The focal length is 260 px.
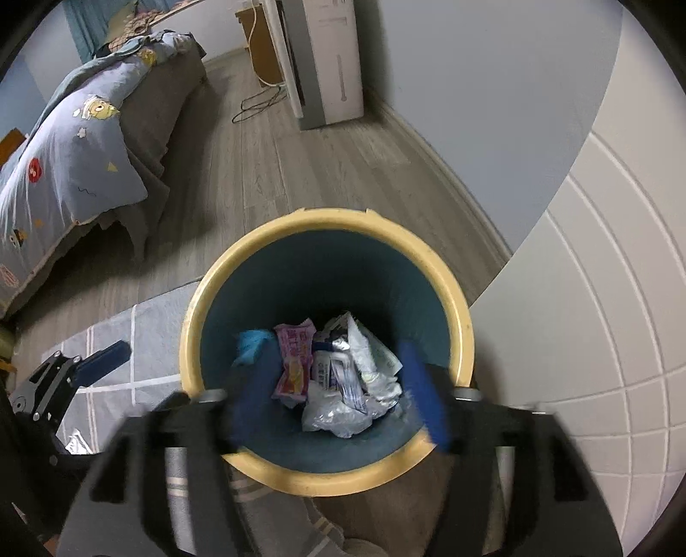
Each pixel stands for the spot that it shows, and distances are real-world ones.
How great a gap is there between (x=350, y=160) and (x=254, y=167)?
0.293 meters

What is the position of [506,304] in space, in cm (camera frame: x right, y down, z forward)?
(20.0, 2.9, 27.0)

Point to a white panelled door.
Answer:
(600, 300)

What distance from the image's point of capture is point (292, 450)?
22.6cm

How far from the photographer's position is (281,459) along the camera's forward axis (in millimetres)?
185

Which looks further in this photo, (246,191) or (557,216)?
(246,191)

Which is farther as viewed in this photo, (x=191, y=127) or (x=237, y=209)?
(x=191, y=127)

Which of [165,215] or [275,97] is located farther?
[275,97]

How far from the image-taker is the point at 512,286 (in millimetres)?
252

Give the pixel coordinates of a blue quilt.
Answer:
[73, 142]

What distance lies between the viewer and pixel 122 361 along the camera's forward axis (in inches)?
5.90

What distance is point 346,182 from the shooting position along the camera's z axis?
650 millimetres

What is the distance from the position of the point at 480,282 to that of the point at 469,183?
21.2 centimetres

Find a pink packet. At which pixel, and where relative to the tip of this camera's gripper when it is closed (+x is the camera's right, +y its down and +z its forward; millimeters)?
[294, 364], offset (-63, 80, 220)

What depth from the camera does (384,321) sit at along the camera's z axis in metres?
0.390

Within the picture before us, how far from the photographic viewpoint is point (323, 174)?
67.4 centimetres

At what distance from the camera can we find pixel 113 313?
1.830ft

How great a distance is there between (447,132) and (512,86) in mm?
237

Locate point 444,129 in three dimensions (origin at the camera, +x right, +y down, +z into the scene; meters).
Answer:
(0.235, -0.338, 0.484)

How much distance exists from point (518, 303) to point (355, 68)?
80.6cm
